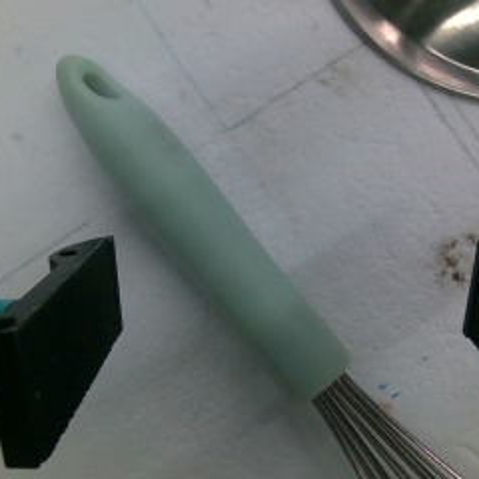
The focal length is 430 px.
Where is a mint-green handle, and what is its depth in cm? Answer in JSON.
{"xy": [154, 170], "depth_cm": 12.7}
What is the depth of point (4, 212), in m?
0.146
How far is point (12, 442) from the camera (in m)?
0.065
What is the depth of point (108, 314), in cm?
9.6
